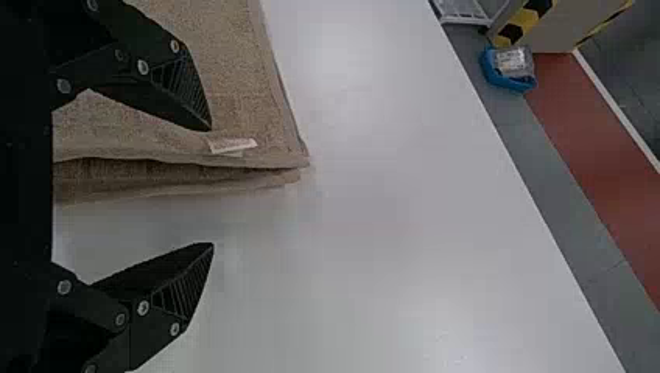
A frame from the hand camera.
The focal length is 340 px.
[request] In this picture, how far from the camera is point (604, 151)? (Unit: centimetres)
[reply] 204.0
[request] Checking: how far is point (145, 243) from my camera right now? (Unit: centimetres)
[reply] 19.2
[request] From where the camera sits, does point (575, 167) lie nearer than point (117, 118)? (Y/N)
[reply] N
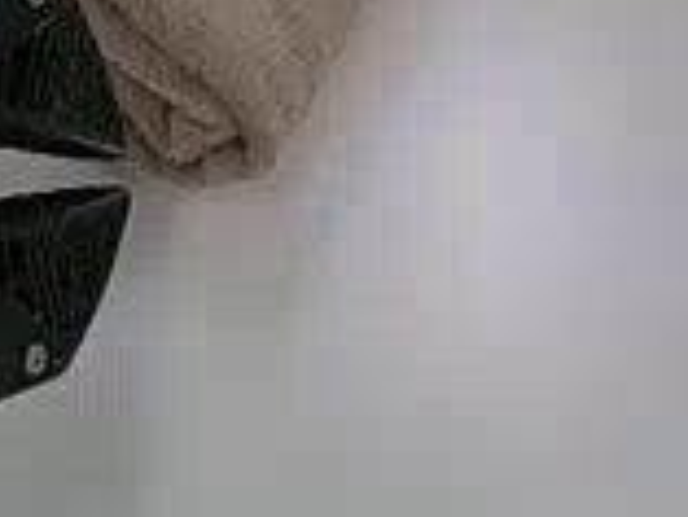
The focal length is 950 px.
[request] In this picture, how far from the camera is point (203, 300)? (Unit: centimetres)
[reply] 26.3
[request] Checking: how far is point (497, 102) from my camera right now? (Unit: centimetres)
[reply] 35.4
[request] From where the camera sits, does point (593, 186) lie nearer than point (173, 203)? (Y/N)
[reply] N
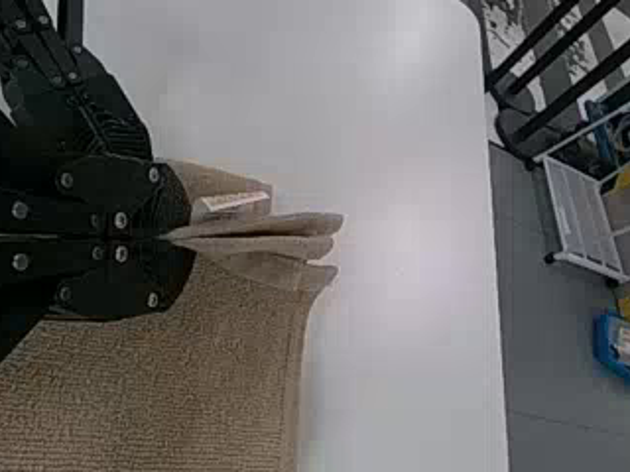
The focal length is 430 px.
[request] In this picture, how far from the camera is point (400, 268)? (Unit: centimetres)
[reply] 35.4
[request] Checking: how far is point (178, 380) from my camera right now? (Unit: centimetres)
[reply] 25.0
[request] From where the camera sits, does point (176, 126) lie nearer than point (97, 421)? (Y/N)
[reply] N
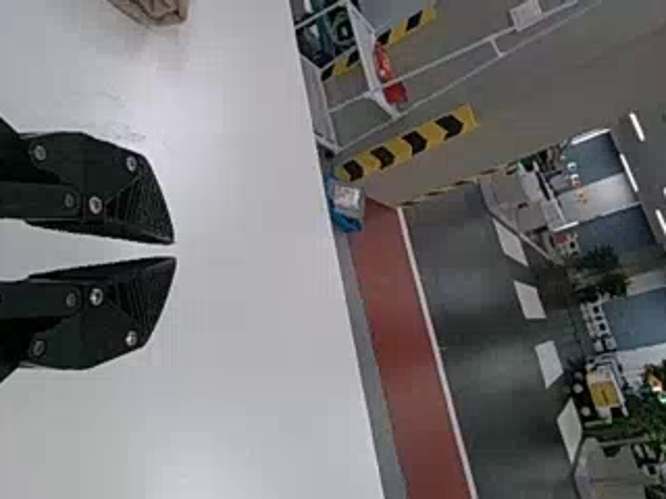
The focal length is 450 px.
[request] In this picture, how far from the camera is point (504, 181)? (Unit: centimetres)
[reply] 669.6
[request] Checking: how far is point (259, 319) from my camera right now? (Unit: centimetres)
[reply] 42.4
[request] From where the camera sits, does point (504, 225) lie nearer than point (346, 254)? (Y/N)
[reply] N
